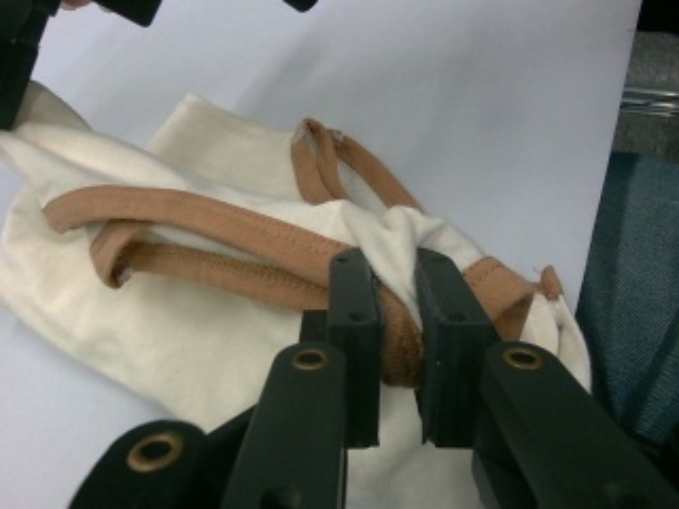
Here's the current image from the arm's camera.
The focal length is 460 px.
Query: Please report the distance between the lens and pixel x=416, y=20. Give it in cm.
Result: 28.5
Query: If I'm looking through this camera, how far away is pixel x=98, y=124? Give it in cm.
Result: 28.7
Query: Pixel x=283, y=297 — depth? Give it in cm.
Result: 13.9
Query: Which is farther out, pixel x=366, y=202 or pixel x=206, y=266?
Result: pixel x=366, y=202
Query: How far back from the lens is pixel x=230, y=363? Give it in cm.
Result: 17.0
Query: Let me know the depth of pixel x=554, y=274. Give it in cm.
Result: 16.0
